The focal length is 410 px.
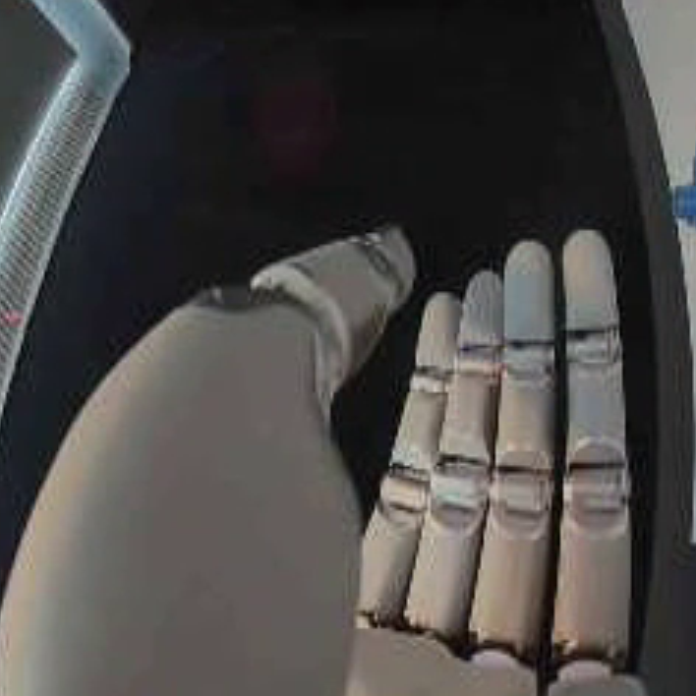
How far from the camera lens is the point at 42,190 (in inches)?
44.76

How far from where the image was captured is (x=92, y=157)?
1265 millimetres

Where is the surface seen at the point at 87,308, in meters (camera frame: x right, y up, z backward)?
(-0.762, 0.107, -1.011)

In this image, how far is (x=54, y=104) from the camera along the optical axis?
1165 mm

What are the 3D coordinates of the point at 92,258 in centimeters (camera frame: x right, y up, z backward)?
(-78.4, 23.8, -106.8)

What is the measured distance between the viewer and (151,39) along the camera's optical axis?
1.407 meters

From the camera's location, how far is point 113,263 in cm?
102.5

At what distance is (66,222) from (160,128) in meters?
0.457

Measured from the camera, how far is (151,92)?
1.247m

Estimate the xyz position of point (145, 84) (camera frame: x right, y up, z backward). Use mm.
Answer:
(-755, 829, -1290)

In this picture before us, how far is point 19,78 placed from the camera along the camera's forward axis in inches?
41.50

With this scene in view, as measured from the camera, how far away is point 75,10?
1.161 m

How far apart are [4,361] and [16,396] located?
0.106 m

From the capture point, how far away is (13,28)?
1008 mm
